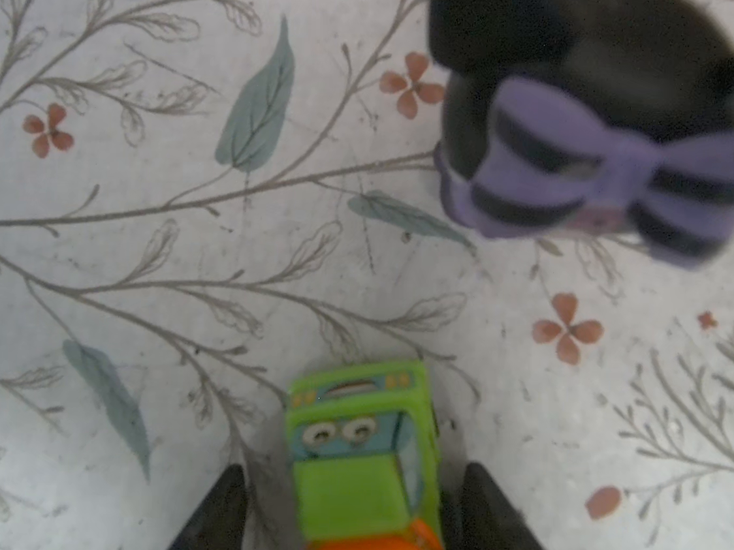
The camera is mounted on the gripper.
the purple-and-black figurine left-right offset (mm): right: 22
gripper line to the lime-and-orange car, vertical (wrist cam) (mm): up: 26
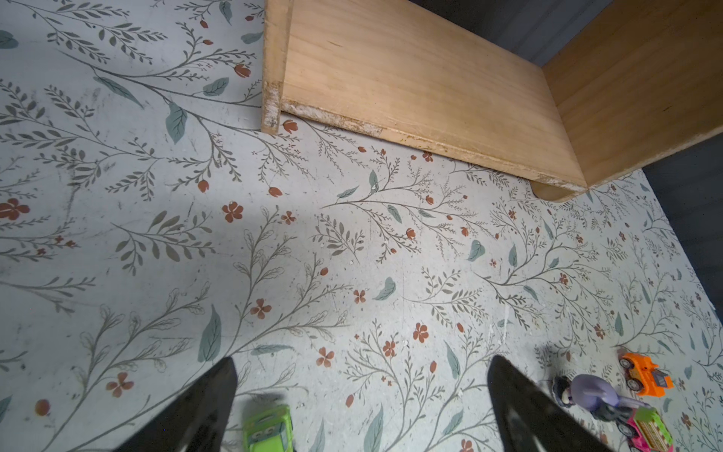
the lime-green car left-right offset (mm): left: 57
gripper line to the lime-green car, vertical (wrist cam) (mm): down: 89
